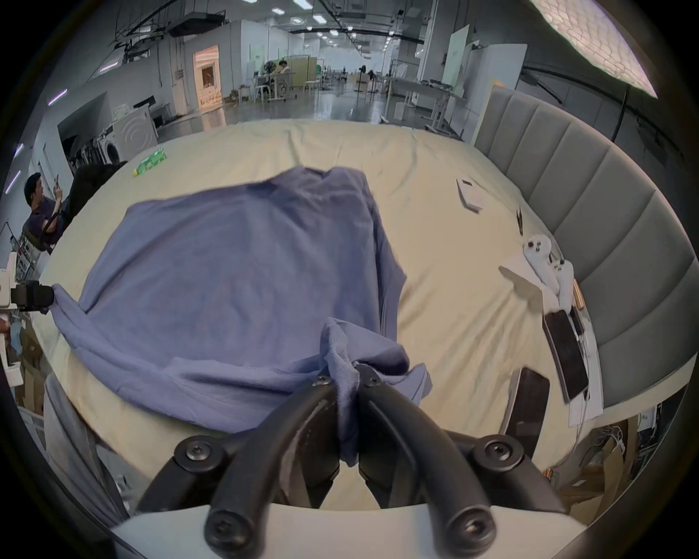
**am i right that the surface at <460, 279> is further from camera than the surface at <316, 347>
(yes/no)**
Yes

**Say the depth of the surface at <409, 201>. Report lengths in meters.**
Around 0.375m

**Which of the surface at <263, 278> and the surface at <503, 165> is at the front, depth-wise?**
The surface at <263, 278>

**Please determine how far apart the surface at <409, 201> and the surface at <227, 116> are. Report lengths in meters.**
Around 4.936m

